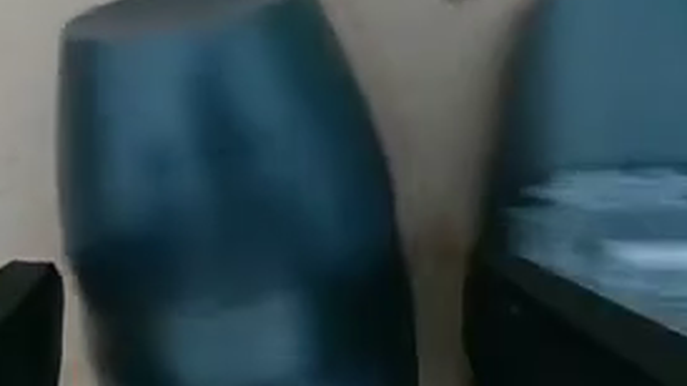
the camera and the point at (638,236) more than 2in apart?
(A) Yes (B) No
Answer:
(A)
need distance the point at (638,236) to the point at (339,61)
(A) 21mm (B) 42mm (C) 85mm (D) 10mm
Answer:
(B)
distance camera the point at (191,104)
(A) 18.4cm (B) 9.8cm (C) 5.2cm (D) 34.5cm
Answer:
(B)
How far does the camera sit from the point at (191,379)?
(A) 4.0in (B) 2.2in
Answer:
(A)
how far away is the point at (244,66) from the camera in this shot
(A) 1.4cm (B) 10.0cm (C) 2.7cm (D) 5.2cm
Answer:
(B)
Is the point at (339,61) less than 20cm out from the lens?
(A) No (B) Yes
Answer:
(B)
